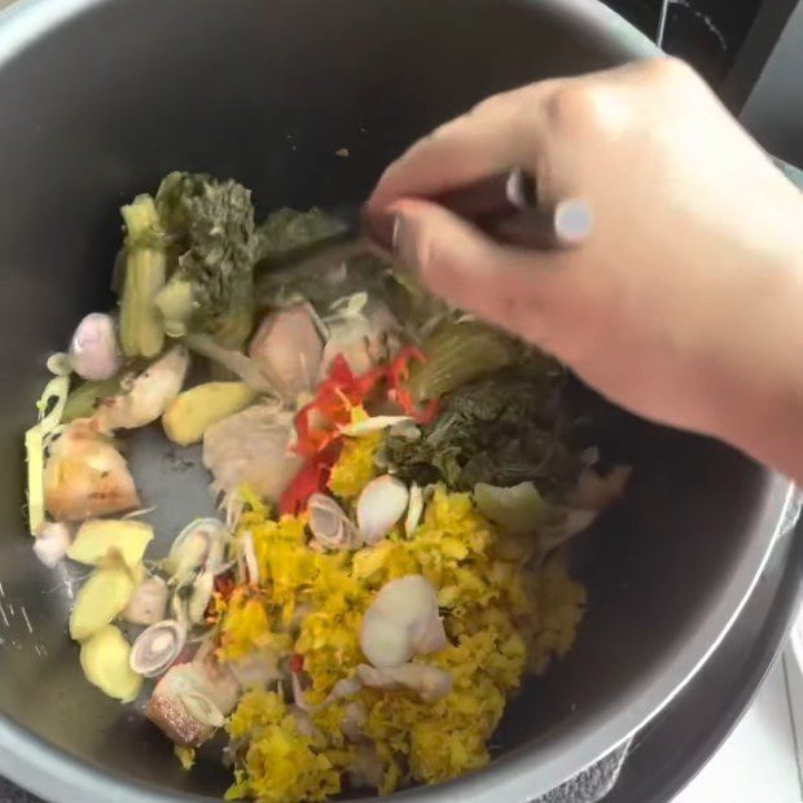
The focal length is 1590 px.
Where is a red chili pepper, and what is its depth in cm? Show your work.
Pixel: (333, 406)
Edge pixels: (298, 452), (374, 369)
Size in pixels = sqrt((374 - 298)^2 + (452 - 369)^2) = 113 px
True size ≈ 4.3 cm
Distance = focal length * true size / size in pixels = 1590 * 4.3 / 113 = 60.5 cm
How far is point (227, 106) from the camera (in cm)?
57.7
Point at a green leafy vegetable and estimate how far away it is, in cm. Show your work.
Pixel: (495, 435)
Edge pixels: (384, 456), (567, 422)
Size in pixels = sqrt((567 - 384)^2 + (456 - 422)^2) = 186 px
True size ≈ 6.9 cm
Distance = focal length * true size / size in pixels = 1590 * 6.9 / 186 = 59.0 cm
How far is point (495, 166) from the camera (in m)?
0.457
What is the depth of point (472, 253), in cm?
44.8
